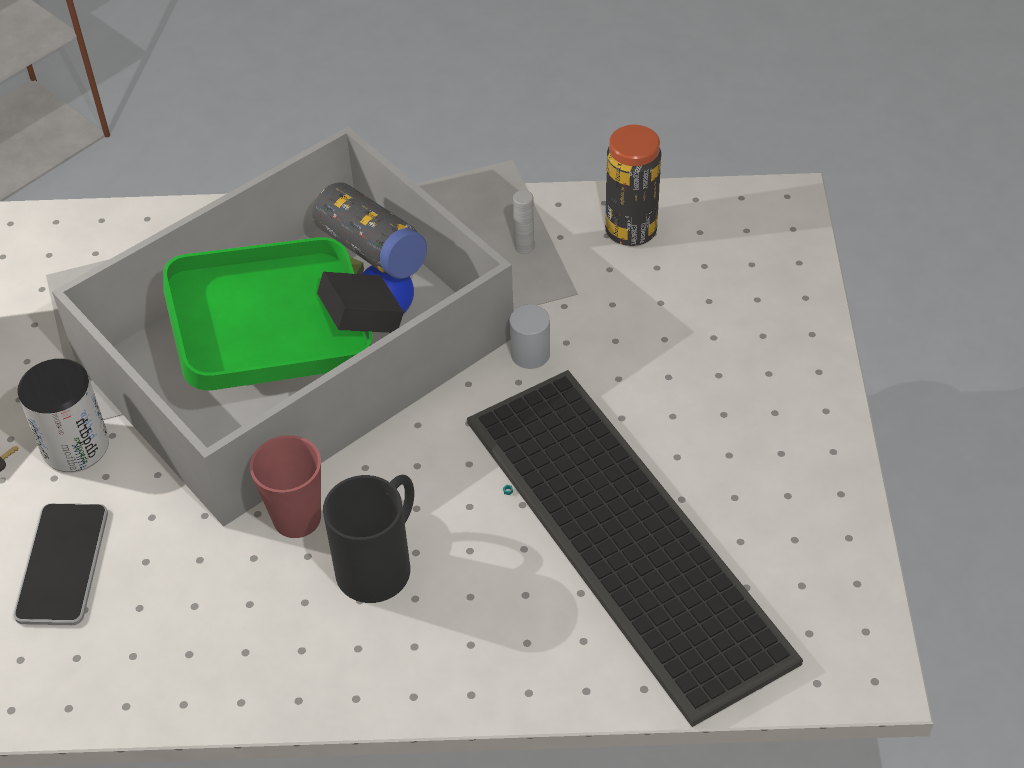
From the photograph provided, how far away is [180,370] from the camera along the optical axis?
6.292ft

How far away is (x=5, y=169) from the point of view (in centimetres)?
326.6

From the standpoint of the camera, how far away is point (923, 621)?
2.581 meters

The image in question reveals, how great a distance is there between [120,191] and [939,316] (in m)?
1.536

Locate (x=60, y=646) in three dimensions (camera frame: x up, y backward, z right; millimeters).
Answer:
(-263, -1697, -452)

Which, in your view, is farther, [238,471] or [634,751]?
[634,751]

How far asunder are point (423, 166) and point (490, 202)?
1193 millimetres

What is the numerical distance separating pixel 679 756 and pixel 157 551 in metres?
0.985

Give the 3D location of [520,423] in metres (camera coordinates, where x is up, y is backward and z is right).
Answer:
(-0.043, -1.841, 0.009)

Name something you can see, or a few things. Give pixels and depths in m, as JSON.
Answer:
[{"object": "keyboard", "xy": [635, 548], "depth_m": 1.733}, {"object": "cup", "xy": [286, 472], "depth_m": 1.770}]

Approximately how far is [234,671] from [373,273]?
49.0 centimetres

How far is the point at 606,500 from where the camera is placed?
177.3 centimetres

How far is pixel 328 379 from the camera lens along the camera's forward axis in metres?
1.751

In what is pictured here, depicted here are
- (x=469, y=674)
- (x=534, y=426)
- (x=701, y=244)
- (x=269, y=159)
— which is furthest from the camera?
(x=269, y=159)

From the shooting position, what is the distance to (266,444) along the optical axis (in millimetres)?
1731

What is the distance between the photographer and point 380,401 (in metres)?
1.838

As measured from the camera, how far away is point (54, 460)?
1.817 metres

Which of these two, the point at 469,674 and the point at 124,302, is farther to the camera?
the point at 124,302
